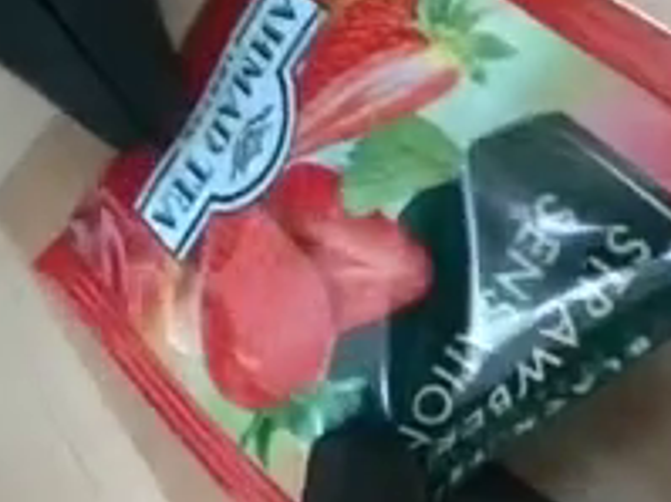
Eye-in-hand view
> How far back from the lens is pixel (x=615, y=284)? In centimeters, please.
9.1 centimetres
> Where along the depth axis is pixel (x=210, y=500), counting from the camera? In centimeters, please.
11.6 centimetres
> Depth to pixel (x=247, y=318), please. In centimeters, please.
11.1 centimetres
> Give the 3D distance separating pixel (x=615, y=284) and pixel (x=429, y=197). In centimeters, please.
1.9 centimetres
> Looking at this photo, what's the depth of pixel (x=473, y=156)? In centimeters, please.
10.0 centimetres
